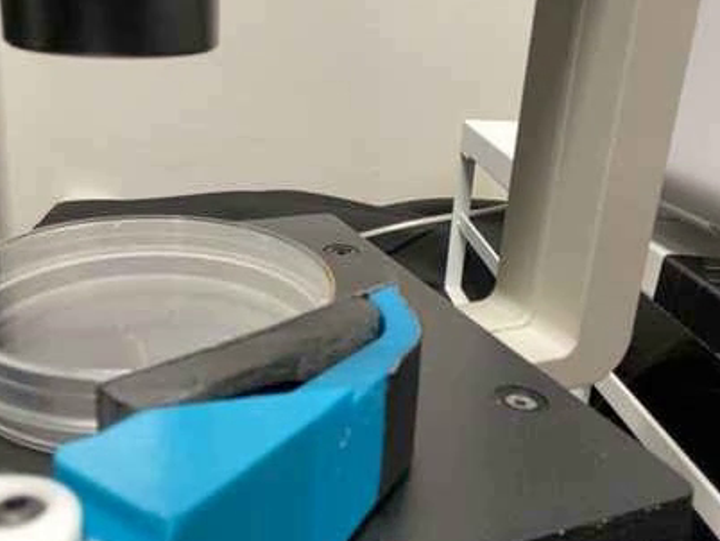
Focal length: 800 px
The surface at (33, 145) has a depth from the camera of 30.7 in.
In camera coordinates, the surface at (174, 119) has a depth of 30.8 in.
The z-distance from the camera to the surface at (462, 246) is 23.9 in.
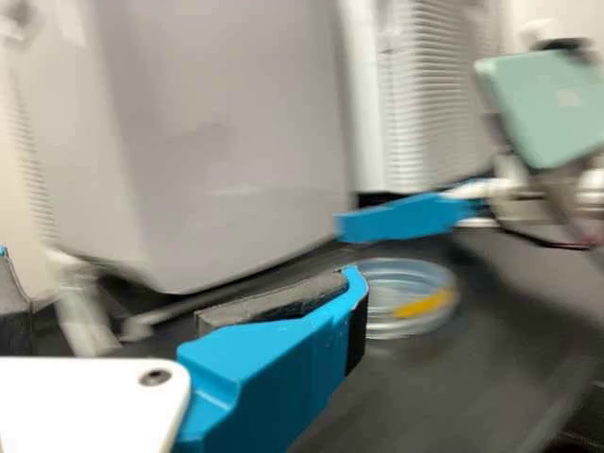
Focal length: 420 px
The surface at (394, 63) has a depth from the camera of 22.6 in.
In camera coordinates, the surface at (112, 35) has a depth of 13.4 in.
The z-distance from the camera to the surface at (130, 60) is 13.8 in.
